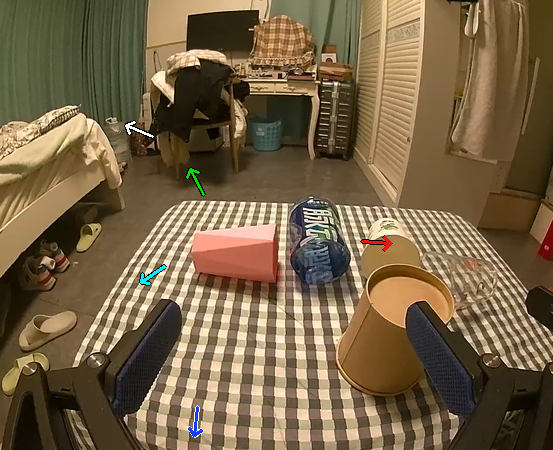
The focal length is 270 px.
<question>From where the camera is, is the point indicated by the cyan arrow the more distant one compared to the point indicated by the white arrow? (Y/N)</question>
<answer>N.</answer>
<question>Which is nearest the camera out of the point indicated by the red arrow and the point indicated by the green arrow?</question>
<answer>The point indicated by the red arrow.</answer>
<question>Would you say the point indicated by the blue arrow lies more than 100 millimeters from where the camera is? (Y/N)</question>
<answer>Y.</answer>
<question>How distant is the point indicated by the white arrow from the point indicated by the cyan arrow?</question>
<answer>Roughly 2651 millimeters.</answer>
